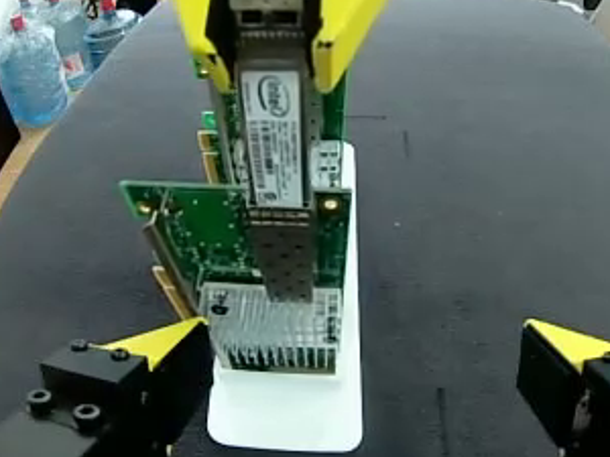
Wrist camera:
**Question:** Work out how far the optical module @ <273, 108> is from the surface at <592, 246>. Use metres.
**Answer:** 0.288

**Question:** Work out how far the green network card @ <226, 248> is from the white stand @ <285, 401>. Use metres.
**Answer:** 0.120

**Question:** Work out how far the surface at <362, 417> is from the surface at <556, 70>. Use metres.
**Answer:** 0.448

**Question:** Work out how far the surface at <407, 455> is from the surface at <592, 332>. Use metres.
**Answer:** 0.144

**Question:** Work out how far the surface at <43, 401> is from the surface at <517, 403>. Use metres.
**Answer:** 0.227

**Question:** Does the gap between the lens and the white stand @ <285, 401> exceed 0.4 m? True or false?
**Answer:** false

